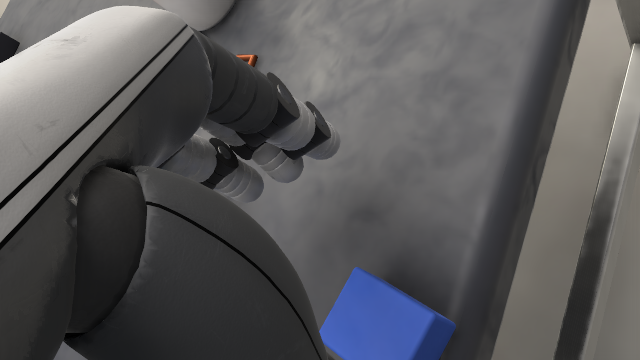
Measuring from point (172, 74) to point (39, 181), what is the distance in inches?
2.22

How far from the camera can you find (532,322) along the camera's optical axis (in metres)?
0.952

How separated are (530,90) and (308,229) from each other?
14.4cm

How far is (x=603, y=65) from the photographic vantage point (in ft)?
3.453

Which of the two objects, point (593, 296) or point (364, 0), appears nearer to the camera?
point (364, 0)

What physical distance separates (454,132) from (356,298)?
0.104 m

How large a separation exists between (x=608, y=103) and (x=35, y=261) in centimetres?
110.4

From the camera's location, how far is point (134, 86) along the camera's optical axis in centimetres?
12.2

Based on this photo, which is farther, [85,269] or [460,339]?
[460,339]

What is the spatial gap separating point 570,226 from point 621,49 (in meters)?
0.353

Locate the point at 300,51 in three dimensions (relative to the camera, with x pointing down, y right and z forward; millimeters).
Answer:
(-92, -14, 402)

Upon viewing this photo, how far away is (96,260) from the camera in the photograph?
9.5 cm

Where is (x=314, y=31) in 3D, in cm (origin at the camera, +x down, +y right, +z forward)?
(-10.6, -0.4, 40.1)

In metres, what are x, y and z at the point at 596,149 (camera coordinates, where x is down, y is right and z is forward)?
(-0.054, 0.492, 1.000)

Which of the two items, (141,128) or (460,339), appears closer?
(141,128)

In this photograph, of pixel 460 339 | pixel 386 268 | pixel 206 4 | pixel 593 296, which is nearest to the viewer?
pixel 460 339

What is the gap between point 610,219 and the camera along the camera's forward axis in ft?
2.374

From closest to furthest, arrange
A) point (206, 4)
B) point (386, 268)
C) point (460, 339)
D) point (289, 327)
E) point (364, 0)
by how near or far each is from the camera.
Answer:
point (289, 327) → point (460, 339) → point (386, 268) → point (364, 0) → point (206, 4)

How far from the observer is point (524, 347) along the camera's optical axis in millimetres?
944

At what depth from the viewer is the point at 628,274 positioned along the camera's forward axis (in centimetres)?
89.6

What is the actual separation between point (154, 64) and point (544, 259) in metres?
0.964

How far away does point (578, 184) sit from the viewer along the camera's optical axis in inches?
39.19

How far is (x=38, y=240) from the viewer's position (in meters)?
0.085
